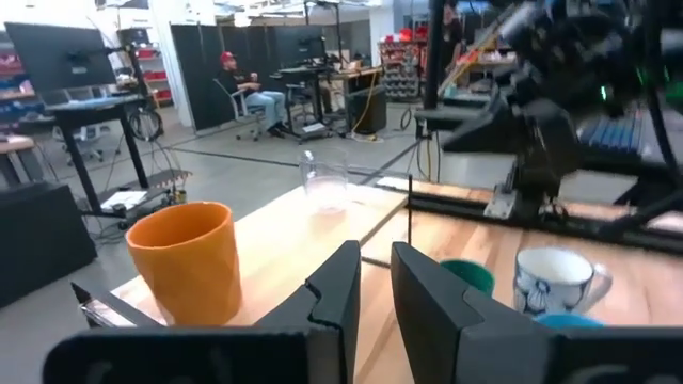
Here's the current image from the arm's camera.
<question>How far left or right should I steer the arm to line up with the blue mug @ (x=556, y=275)?
a. 244 mm to the right b. 244 mm to the left</question>
<answer>a</answer>
<question>How far from the camera would you say the blue mug @ (x=556, y=275) is?
a. 412 mm b. 872 mm</question>
<answer>a</answer>
<question>Quick one: lateral offset from the jaws to the green cup @ (x=471, y=271)?
a. 154 mm to the right b. 154 mm to the left</question>
<answer>a</answer>
<question>What's the forward offset of the orange mug @ (x=162, y=254) from the fingertips along the tool axis?
a. 42 mm b. 132 mm c. 74 mm</question>
<answer>b</answer>
<question>How far does the hand have to reach forward to get level with the green cup @ (x=471, y=271)?
a. 915 mm b. 167 mm c. 519 mm d. 294 mm</question>
<answer>d</answer>
<question>Is the gripper more to the left than the orange mug @ (x=162, y=254) is?
a. Yes b. No</question>
<answer>b</answer>
